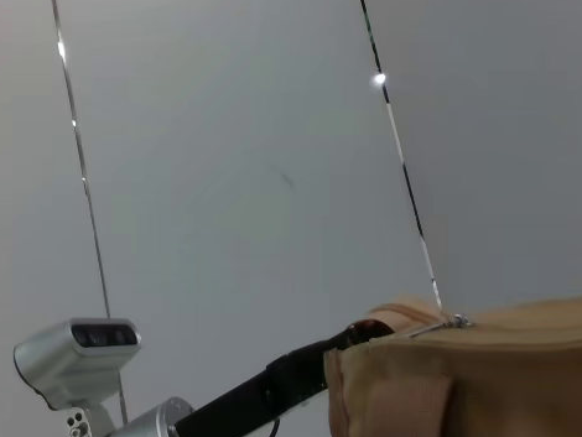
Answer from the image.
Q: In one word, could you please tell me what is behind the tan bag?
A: Wall
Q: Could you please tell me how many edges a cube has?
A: Twelve edges
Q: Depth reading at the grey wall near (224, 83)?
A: The distance from the camera to the grey wall near (224, 83) is 92.0 cm.
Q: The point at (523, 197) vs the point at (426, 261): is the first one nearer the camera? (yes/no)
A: yes
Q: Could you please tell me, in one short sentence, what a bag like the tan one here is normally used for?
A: It is normally used for carrying and storing things.
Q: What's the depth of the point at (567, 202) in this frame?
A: From the look of it, the point at (567, 202) is 76.9 cm from the camera.
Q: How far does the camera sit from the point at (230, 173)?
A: The distance between the lens and the point at (230, 173) is 89.5 cm.
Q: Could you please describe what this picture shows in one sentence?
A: The picture shows a tan bag at the lower right and a silver device with dark lenses at the lower left, with a black arm-like part between them and a grey panelled wall behind.
